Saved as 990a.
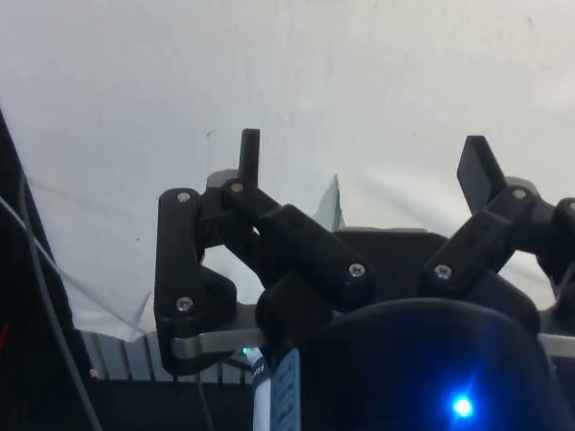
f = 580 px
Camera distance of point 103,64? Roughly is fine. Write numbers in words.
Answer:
five hundred ninety-eight millimetres
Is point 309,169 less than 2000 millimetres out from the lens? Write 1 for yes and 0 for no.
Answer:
1
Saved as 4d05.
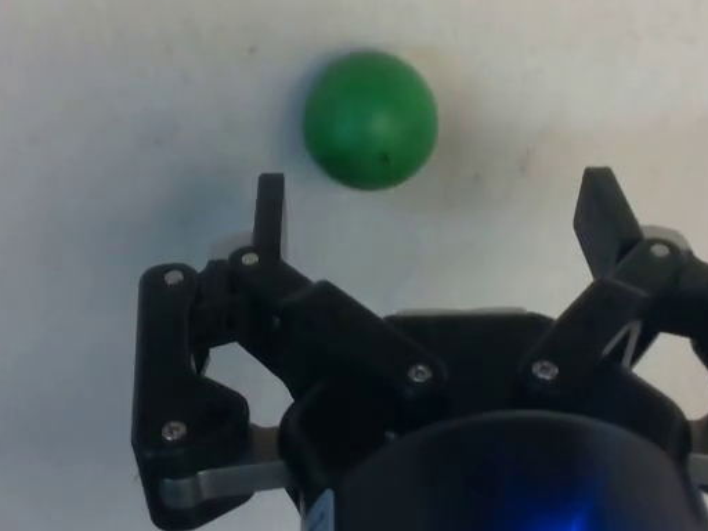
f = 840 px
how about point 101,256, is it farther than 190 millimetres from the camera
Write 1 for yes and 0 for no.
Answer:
1
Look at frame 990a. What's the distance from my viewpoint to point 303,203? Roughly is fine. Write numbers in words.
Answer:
seven hundred thirty-five millimetres
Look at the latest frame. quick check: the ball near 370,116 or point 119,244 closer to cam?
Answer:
the ball near 370,116
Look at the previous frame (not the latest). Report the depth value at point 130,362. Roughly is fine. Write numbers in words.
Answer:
one thousand ten millimetres
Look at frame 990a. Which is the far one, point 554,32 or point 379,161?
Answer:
point 379,161
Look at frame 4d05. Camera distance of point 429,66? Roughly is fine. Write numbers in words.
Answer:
two hundred eighty-nine millimetres
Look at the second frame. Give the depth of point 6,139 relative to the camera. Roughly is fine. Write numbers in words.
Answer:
two hundred ninety-seven millimetres
